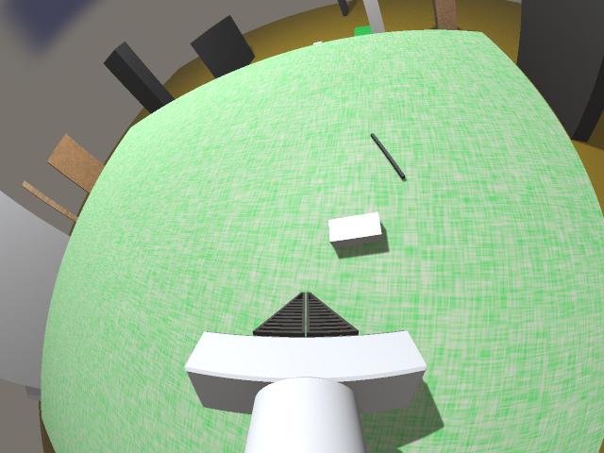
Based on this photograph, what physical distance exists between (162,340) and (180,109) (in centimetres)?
55.6

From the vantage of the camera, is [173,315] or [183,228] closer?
[173,315]

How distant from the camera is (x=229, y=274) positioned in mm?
213

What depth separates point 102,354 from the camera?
235 millimetres

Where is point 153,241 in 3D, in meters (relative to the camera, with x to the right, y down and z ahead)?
(-0.209, 0.021, 0.288)

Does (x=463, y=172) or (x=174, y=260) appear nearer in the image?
(x=463, y=172)

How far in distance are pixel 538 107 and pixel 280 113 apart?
1.163 feet

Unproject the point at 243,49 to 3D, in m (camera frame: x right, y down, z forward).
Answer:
(-0.644, -1.964, 2.070)

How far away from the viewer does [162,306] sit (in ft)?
0.748

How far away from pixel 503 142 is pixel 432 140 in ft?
0.261

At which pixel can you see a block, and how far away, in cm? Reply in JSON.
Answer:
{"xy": [355, 230], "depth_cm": 17.4}

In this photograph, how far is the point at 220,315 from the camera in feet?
0.644

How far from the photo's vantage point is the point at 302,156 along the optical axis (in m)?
0.249

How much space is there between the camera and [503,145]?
165 millimetres

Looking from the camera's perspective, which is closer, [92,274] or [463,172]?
[463,172]

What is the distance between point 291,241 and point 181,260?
138 mm

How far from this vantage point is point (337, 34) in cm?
185.5

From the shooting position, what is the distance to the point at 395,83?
256mm
